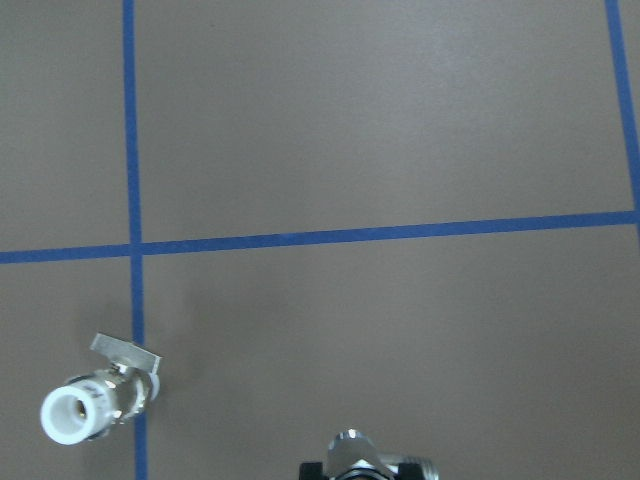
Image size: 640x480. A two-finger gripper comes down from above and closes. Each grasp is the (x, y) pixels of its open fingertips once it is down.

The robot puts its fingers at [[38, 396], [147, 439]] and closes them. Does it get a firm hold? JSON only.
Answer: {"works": true}

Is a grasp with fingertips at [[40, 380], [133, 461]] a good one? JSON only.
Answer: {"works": true}

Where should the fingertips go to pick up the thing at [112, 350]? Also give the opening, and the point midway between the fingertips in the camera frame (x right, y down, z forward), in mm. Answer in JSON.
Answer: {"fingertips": [[69, 354], [118, 455]], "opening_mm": 73, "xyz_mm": [-148, 108, 300]}

